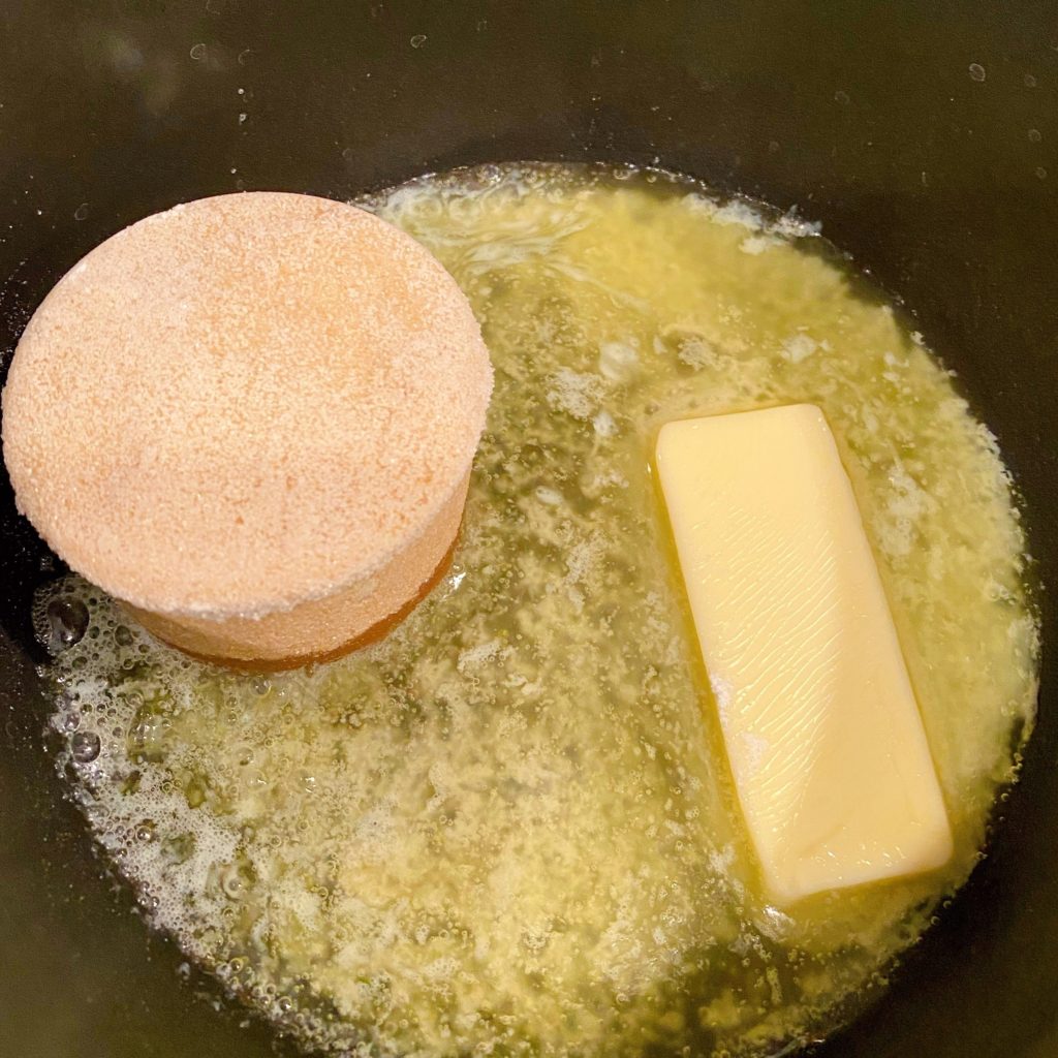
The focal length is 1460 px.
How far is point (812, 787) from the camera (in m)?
0.29
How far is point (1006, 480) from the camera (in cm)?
32.8
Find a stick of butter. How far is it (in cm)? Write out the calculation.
Pixel: (801, 654)
Edge pixels: (734, 416), (869, 878)
Apparent size = √((869 - 734)² + (878 - 416)²) = 481 px
True size ≈ 9.8 cm
Distance from the camera = focal length × true size / apparent size = 1460 × 9.8 / 481 = 29.7 cm
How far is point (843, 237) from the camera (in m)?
0.35
